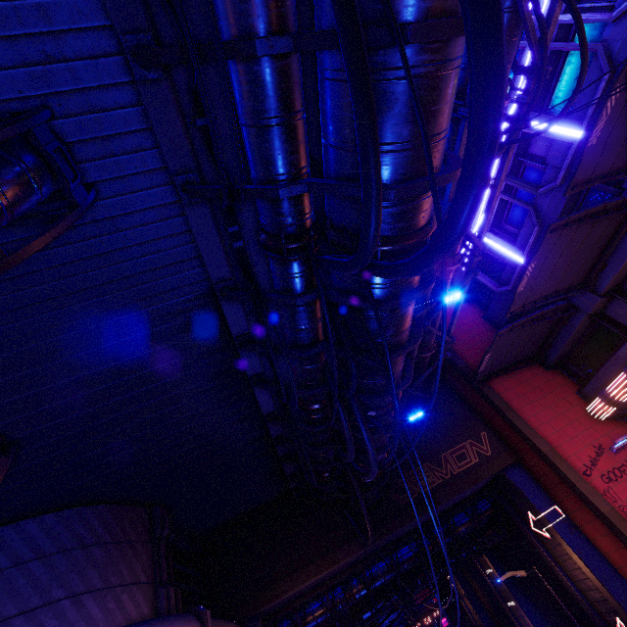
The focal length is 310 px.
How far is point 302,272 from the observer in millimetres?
5410

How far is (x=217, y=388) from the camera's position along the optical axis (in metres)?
8.32

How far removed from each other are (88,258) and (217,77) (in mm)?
3393

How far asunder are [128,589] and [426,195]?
11.5 metres

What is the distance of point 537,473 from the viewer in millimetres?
14500

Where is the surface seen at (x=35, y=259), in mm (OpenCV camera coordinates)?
(-4250, -832, 4797)

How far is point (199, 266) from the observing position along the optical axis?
5973 mm

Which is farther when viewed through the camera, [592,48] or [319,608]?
[319,608]

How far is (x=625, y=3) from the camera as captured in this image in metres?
9.40

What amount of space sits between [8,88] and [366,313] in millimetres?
5625

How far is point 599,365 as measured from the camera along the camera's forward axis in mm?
14773

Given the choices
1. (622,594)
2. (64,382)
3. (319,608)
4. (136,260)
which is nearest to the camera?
(136,260)

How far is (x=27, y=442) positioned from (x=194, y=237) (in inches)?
243

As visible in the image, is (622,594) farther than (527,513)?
No

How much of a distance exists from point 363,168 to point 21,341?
6.40 meters

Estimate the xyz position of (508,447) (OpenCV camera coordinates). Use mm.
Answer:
(9751, 6672, 15641)

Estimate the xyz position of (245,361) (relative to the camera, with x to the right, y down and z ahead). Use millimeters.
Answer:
(-1642, 1169, 7559)

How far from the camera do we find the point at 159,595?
28.3 feet

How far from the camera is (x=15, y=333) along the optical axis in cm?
536

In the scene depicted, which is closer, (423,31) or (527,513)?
(423,31)

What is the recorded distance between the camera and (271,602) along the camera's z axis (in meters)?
12.1

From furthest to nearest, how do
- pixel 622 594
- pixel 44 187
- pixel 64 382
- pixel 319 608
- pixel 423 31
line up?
pixel 319 608
pixel 622 594
pixel 64 382
pixel 44 187
pixel 423 31

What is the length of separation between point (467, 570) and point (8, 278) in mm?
33451
